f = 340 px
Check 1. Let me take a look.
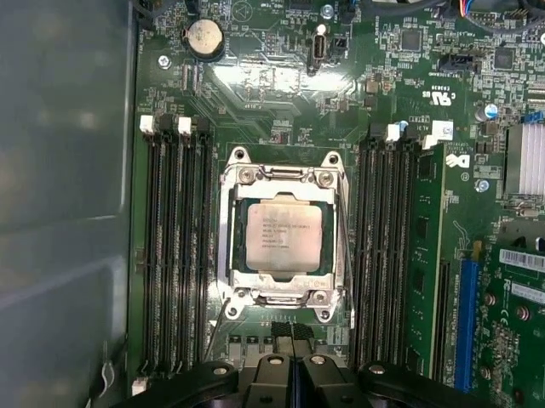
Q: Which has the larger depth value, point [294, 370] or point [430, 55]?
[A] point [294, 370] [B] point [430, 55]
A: B
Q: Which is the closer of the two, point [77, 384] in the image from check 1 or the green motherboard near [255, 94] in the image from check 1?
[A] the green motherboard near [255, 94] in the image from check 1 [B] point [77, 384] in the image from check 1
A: B
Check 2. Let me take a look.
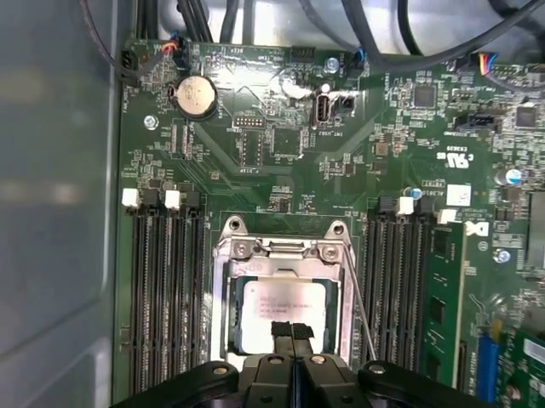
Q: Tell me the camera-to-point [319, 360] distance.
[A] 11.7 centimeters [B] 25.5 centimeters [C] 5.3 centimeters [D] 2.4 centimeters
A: A
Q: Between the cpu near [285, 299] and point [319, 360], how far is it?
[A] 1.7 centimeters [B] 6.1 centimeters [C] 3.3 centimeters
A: B
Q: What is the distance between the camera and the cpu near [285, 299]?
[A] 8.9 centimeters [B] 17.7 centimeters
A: B
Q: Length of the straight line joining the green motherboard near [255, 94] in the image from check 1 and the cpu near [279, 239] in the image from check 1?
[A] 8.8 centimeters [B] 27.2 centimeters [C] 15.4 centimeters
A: A
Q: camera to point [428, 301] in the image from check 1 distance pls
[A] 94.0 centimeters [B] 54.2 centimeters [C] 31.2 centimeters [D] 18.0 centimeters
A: D
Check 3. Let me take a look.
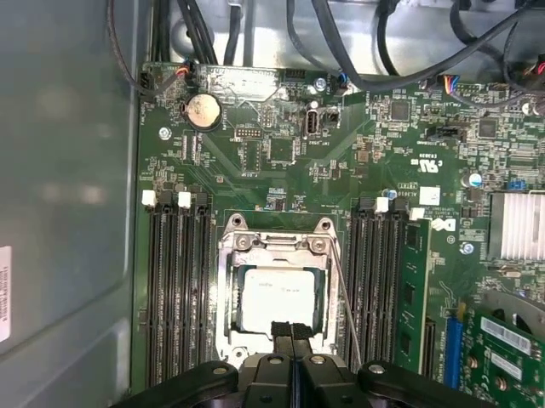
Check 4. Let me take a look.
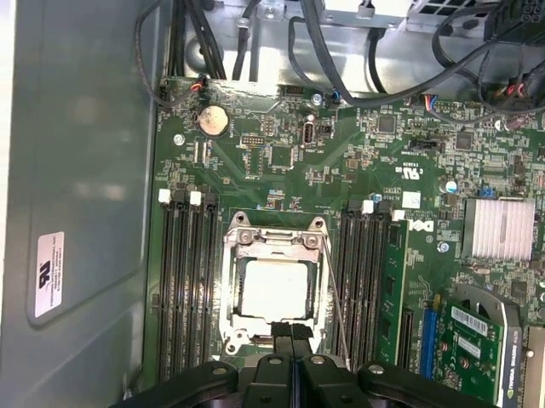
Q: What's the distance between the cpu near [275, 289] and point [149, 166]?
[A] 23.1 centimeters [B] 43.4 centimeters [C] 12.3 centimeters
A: C
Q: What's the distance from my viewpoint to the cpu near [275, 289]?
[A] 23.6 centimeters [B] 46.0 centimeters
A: A
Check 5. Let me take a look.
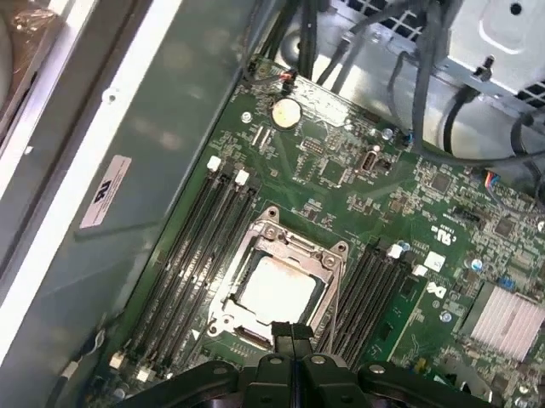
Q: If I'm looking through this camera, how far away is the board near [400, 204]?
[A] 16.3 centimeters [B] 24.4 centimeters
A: B
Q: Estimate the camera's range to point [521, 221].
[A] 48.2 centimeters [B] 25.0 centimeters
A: B
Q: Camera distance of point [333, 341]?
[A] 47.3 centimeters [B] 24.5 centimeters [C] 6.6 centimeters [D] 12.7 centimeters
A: B
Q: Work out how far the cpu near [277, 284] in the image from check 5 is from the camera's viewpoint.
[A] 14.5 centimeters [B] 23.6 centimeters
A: B
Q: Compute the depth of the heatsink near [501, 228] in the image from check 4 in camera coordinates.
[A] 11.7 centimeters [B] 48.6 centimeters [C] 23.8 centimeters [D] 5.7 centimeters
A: C
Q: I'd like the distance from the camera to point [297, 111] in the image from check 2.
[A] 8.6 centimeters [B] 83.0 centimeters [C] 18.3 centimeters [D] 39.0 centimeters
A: C
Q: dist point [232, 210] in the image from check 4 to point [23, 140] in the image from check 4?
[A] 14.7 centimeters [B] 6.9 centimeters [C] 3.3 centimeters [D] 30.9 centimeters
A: A
